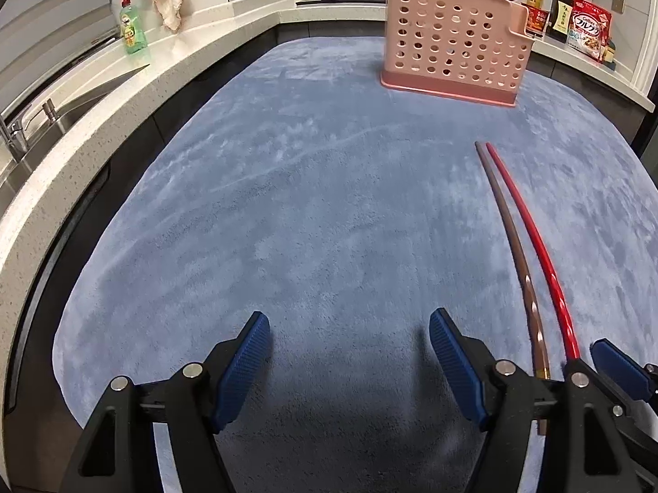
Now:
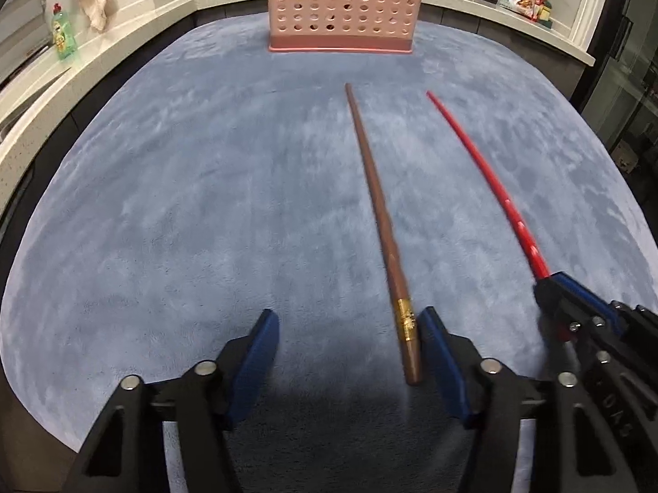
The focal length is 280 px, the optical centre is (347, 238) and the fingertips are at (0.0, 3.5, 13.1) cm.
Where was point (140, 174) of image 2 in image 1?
[274, 212]
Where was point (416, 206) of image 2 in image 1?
[550, 282]
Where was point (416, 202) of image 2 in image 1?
[549, 278]
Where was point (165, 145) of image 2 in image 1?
[298, 182]
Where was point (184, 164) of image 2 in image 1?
[330, 210]
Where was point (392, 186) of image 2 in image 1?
[531, 261]
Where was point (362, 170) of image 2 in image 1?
[507, 243]
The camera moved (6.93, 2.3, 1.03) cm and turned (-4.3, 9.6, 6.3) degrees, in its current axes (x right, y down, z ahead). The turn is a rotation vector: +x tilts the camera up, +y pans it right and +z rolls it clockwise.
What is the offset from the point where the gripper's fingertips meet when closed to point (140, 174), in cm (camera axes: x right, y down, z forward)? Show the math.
Same point in image 1: (274, 212)
Lens distortion: too large to triangulate
Estimated depth ≈ 16.1 cm
Right of the camera ≈ -15.2 cm
Down from the camera ≈ -4.7 cm
Offset = (right, down, depth) - fingertips = (-15.2, -4.7, 16.1) - (0.0, 3.5, 13.1) = (-15.2, -8.2, 3.0) cm
Between the fingers? no
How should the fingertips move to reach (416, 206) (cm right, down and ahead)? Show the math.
Same point in image 1: (550, 282)
Lens distortion: too large to triangulate
Estimated depth ≈ 16.1 cm
Right of the camera = (x - centre x) × depth / focal length = (416 - 347) × 16.1 / 280 = 4.0 cm
Down from the camera = (y - centre y) × depth / focal length = (206 - 238) × 16.1 / 280 = -1.8 cm
Offset = (right, down, depth) - fingertips = (4.0, -1.8, 16.1) - (0.0, 3.5, 13.1) = (4.0, -5.3, 3.0) cm
Between the fingers? no
